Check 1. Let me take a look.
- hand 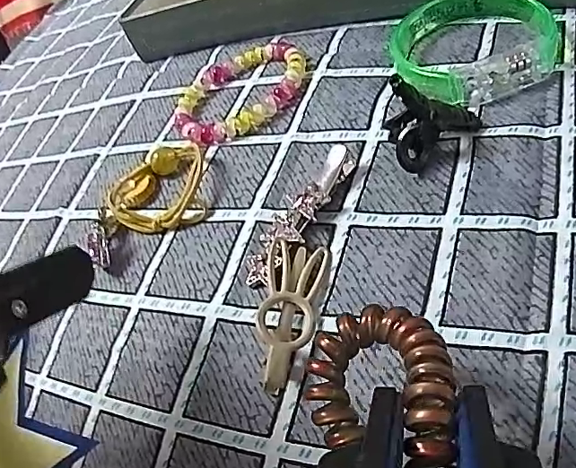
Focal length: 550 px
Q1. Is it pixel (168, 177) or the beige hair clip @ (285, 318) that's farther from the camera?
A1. pixel (168, 177)

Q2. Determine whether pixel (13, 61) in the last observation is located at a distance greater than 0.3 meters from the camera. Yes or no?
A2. yes

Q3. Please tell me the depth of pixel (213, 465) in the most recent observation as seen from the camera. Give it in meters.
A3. 0.161 meters

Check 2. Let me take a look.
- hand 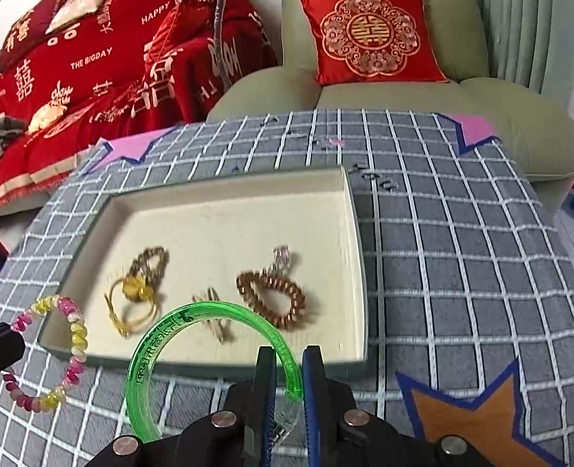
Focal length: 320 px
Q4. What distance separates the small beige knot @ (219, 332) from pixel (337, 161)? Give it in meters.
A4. 0.250 meters

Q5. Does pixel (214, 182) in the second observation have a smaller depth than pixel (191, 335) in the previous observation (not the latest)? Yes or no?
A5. no

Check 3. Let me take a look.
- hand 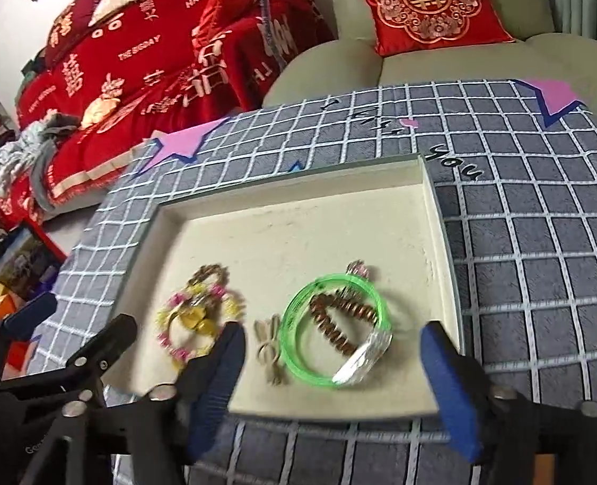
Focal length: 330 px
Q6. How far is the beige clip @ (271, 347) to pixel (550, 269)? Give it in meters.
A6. 0.216 meters

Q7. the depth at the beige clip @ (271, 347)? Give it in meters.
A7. 0.227 meters

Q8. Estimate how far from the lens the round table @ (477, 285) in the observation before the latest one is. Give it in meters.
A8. 0.239 meters

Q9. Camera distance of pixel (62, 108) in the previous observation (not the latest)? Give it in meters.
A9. 1.342 meters

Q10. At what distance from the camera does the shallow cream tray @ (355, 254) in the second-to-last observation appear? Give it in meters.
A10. 0.256 meters

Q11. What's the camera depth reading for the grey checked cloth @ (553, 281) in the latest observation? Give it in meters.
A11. 0.182 meters

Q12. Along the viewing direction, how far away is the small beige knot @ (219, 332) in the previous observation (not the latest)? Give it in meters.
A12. 0.235 meters

